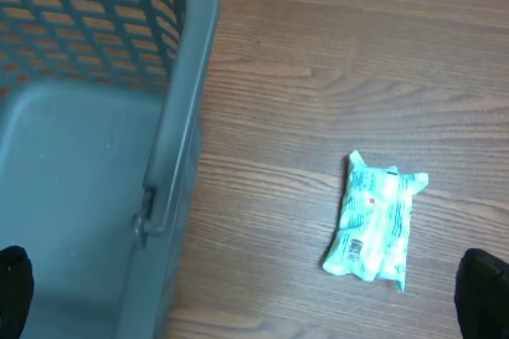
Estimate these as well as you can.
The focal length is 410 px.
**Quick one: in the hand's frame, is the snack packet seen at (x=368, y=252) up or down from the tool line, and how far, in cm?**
Down: 21.5cm.

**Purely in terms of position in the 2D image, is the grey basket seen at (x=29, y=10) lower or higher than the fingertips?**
Higher.

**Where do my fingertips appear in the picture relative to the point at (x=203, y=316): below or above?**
Above.

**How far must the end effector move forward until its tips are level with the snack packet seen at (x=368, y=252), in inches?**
9.3in.

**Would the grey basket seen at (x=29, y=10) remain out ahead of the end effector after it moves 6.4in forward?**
Yep.

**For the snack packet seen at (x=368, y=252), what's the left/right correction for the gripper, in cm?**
Right: 12.8cm.

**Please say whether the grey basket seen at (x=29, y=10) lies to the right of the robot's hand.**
Nope.

